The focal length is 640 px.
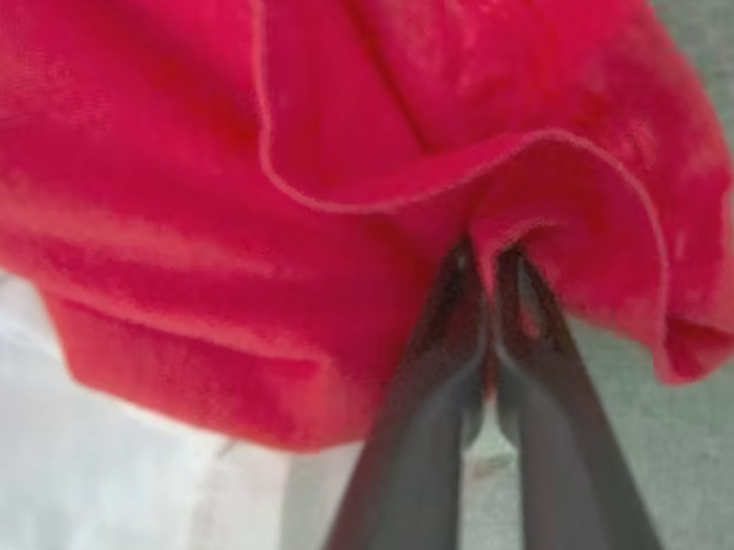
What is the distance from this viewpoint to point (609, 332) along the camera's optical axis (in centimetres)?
10.0

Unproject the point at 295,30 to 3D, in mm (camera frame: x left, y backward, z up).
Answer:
(10, -89, 34)

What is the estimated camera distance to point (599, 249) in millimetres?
94

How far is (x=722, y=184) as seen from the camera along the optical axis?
85 mm

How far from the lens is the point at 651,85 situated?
8.3 cm

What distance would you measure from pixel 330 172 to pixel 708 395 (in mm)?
72

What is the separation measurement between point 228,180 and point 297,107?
0.053 ft

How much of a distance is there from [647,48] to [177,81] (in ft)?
0.222

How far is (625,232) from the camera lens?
3.59 inches

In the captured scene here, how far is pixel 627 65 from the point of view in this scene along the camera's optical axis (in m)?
0.082

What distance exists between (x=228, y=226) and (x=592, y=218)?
0.178 feet

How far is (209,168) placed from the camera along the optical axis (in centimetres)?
9.9

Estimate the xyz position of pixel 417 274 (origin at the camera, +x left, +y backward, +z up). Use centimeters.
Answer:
(-0.8, -10.2, 0.0)

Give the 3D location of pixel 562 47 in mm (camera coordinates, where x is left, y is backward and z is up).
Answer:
(-27, -85, 32)

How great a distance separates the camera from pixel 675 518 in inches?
4.54

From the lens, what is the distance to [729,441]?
104mm

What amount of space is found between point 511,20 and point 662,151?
29 millimetres
